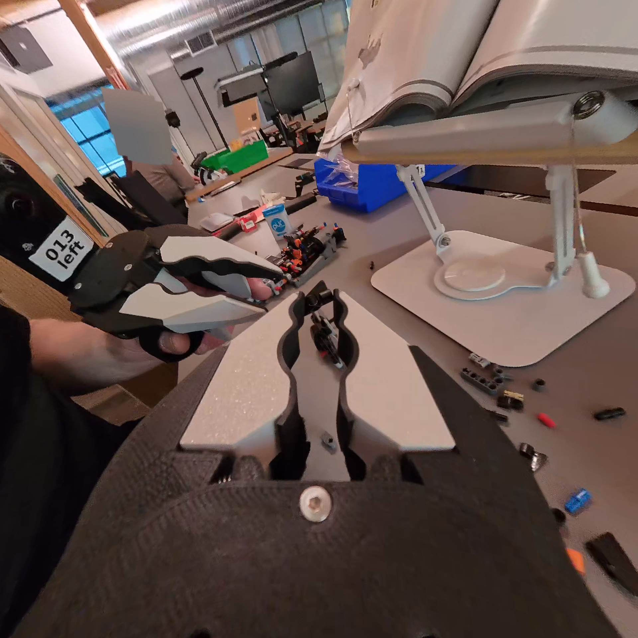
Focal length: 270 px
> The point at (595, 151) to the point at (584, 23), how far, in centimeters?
It's about 5.5 centimeters.
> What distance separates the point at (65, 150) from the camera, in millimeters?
Roughly 4216 millimeters from the viewpoint.
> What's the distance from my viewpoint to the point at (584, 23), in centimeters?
Its depth is about 11.7 centimeters.
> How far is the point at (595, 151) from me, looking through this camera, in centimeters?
I'd say 14.0 centimeters.
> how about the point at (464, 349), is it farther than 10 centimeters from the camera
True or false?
True.
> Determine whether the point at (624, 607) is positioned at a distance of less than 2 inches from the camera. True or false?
False.
